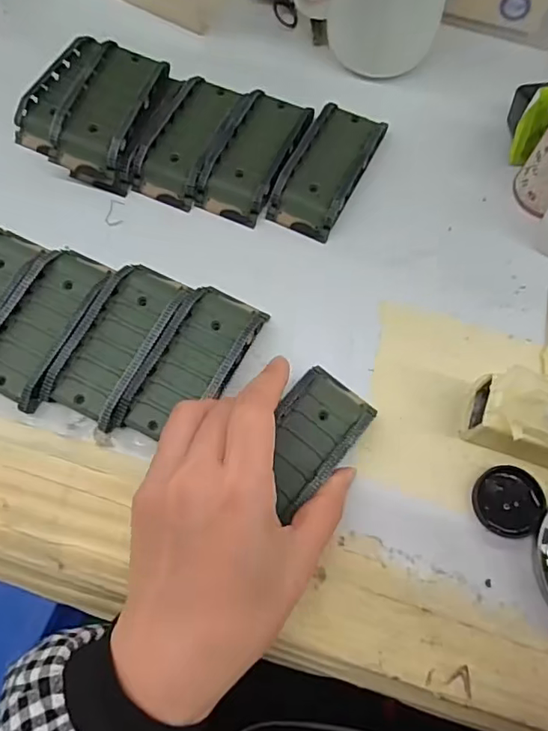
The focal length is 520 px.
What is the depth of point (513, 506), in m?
0.271
